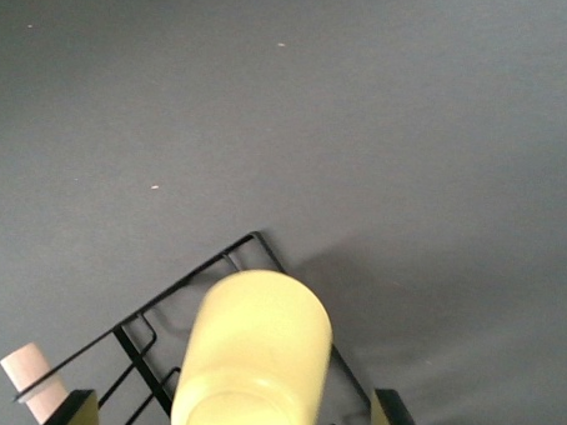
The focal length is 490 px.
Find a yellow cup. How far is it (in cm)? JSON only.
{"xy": [246, 404], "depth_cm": 18.9}
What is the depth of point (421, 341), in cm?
32.5
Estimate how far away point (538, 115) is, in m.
0.295
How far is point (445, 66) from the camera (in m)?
0.301
